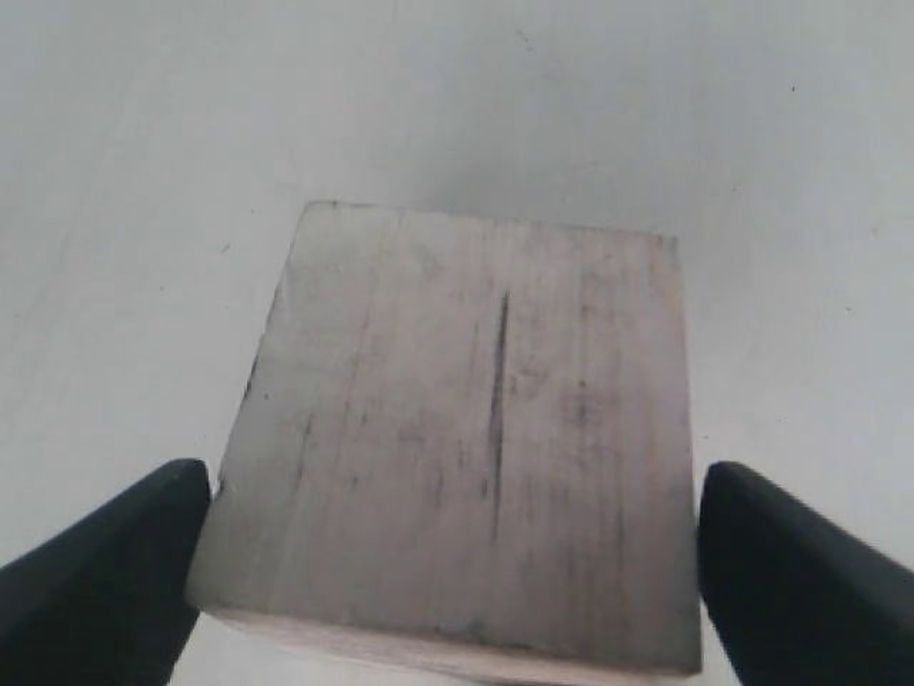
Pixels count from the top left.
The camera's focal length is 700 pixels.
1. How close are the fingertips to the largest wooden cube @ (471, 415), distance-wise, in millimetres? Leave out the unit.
15
